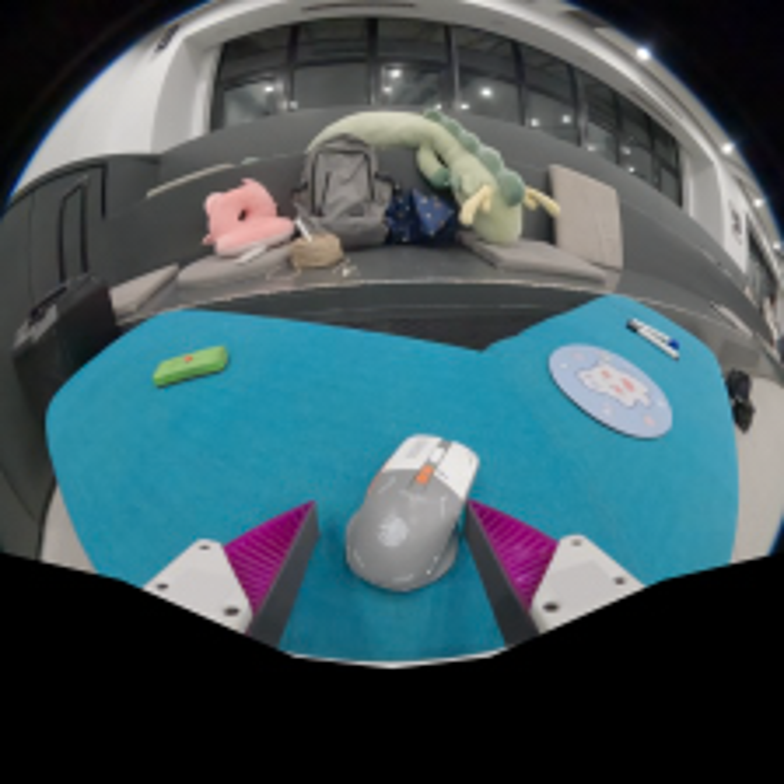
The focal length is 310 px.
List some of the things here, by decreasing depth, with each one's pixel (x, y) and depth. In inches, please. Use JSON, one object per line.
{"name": "beige cushion", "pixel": [589, 229], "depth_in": 41.6}
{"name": "dark blue bag", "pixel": [411, 218], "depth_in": 37.2}
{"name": "pink plush pillow", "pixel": [243, 218], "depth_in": 35.5}
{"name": "beige cushion", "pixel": [537, 257], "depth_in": 33.4}
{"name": "gray backpack", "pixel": [341, 190], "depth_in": 33.3}
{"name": "green dragon plush toy", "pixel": [491, 197], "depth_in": 30.8}
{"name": "beige pouch", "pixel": [320, 250], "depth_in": 29.8}
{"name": "beige cushion", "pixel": [208, 271], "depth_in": 28.5}
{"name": "green box", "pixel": [201, 362], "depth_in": 13.1}
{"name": "round blue coaster", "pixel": [607, 386], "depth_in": 12.4}

